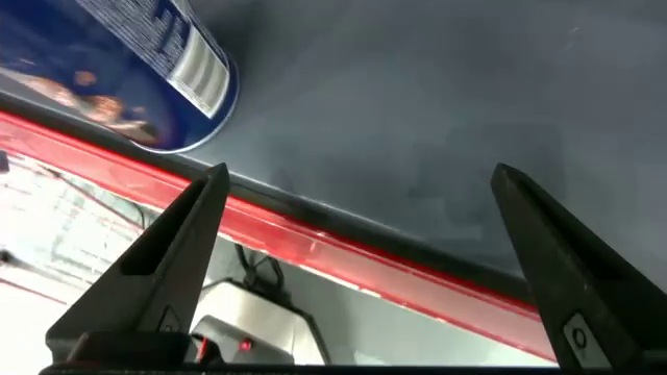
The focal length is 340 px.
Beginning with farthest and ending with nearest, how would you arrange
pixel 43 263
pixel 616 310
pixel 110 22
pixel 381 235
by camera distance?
pixel 43 263
pixel 381 235
pixel 110 22
pixel 616 310

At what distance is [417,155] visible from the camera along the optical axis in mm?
164

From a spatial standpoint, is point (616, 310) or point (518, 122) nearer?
point (616, 310)

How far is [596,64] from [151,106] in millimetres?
203

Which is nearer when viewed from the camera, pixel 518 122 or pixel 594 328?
pixel 594 328

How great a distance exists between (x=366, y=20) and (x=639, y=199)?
15.3 centimetres

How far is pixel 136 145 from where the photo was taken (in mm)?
181

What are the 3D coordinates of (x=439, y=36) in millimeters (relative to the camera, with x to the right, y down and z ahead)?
(54, -79, 179)

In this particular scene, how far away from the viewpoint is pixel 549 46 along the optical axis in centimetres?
17.2

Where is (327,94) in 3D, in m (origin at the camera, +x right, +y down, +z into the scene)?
(-0.004, -0.048, 0.176)

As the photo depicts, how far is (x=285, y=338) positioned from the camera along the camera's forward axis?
2.656ft

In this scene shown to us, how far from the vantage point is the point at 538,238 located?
0.326ft

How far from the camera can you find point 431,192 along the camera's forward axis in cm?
15.9

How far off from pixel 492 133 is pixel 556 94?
0.037 meters

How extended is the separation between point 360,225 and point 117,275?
0.330ft

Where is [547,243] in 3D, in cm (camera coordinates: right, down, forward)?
(5.8, 1.5, 9.4)

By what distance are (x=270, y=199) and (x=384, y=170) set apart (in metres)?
0.056

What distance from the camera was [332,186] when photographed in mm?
163

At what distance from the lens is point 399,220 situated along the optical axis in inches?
6.16

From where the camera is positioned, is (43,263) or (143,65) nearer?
(143,65)

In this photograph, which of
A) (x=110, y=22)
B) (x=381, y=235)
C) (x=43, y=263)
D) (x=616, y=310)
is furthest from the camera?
(x=43, y=263)

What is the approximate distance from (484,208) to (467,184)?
0.013m

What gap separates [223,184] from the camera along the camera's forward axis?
126 millimetres
